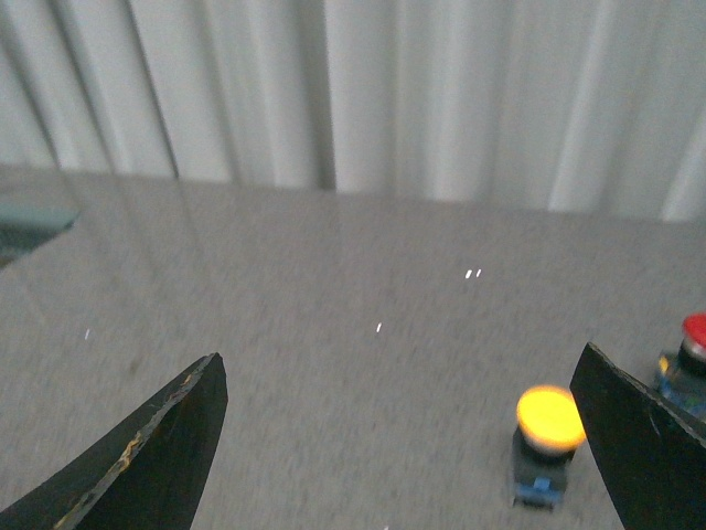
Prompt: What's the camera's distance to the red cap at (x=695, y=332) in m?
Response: 0.275 m

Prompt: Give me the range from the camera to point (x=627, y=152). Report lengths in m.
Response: 0.533 m

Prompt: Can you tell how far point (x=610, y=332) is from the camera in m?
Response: 0.390 m

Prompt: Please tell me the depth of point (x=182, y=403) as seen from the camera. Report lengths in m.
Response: 0.079 m

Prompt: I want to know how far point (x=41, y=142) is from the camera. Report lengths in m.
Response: 0.757 m

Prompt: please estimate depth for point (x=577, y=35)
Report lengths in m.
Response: 0.488 m

